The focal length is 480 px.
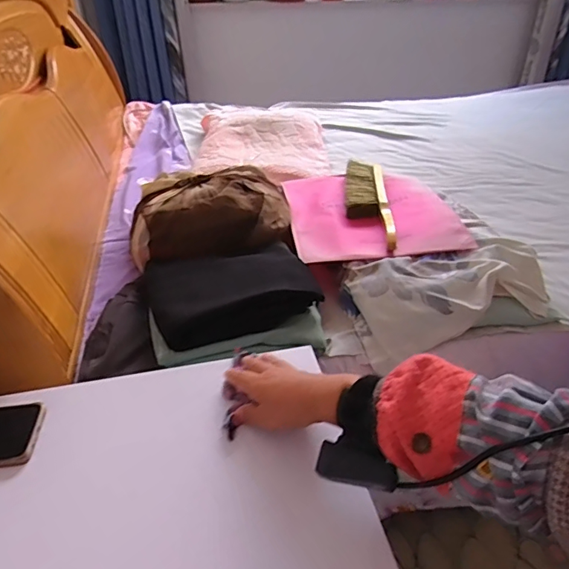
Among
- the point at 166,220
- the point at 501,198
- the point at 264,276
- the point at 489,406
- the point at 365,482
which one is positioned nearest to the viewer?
the point at 489,406

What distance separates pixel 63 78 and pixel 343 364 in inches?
39.86

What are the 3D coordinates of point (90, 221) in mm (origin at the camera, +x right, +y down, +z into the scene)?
(-417, -134, 1061)

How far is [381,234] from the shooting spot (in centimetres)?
91.6

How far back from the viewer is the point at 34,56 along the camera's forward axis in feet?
3.87

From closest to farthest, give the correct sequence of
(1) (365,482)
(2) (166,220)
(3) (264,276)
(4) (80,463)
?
1. (1) (365,482)
2. (4) (80,463)
3. (3) (264,276)
4. (2) (166,220)

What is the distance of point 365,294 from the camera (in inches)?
31.48

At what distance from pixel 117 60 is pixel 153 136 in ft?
3.09

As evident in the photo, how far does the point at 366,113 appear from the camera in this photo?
6.758ft

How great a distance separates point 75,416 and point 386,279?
0.50 meters

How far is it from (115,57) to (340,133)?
1211mm

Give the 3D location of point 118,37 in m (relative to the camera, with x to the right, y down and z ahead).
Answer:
(-0.733, -1.088, 2.189)

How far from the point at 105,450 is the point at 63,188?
0.64 meters

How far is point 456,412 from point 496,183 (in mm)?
1228

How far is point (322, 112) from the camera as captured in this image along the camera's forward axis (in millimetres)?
2030

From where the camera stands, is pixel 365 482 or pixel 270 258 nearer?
pixel 365 482

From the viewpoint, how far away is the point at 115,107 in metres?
1.64

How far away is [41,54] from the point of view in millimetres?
1221

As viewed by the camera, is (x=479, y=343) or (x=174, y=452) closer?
(x=174, y=452)

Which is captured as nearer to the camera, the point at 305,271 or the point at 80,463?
the point at 80,463

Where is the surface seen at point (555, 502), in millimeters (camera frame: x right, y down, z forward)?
(186, 150, 320)

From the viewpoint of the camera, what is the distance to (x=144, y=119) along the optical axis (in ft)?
5.57

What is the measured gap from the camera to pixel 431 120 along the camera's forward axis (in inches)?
80.07
